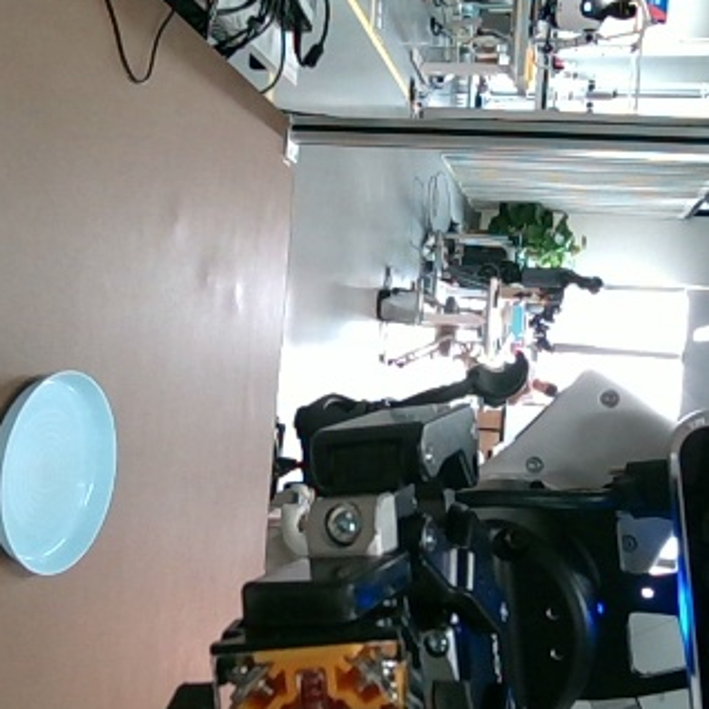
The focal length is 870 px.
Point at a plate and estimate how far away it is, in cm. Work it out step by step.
Location: (52, 455)
Opposite edges: (51, 375), (51, 574)
Size in the image = 574 - 375 = 199 px
Physical size ≈ 18.3 cm
Depth = focal length * physical size / size in the image = 870 * 18.3 / 199 = 80.0 cm
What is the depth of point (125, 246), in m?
0.914
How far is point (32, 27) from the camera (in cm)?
72.1
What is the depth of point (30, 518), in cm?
76.1
